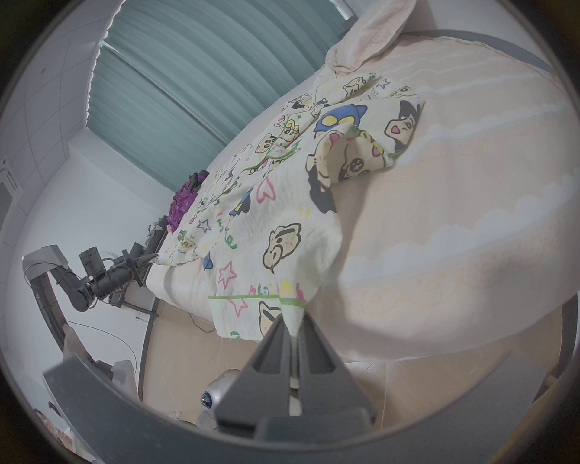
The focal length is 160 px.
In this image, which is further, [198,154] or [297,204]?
[198,154]

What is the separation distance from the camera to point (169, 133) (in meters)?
1.46

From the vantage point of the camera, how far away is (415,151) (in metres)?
0.09

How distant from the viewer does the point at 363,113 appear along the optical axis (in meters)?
0.11

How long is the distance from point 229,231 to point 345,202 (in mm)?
107

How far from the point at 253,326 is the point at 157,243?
9.196 ft

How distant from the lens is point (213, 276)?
151 millimetres

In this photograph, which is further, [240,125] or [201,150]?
[201,150]

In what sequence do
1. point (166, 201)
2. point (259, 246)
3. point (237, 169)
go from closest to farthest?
point (259, 246), point (237, 169), point (166, 201)

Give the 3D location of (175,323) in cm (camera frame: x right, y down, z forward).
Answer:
(-112.6, 90.6, 119.3)

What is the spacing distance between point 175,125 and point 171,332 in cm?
233.3

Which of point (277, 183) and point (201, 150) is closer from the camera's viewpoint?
point (277, 183)

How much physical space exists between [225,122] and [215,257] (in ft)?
6.17

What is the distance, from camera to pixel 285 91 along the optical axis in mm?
1161

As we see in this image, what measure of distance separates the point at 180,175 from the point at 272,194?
2681mm

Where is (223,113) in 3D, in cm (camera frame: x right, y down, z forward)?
(-71.4, -126.6, 134.5)

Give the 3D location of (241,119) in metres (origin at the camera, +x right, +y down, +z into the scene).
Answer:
(-0.516, -1.204, 1.408)

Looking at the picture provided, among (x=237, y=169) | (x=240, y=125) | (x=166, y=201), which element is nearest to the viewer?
(x=237, y=169)

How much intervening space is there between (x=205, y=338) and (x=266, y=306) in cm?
108.3

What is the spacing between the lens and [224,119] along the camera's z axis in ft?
4.60

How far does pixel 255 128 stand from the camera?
655 millimetres

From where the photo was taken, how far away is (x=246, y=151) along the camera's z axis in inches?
15.73

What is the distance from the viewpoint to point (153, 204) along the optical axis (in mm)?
2083
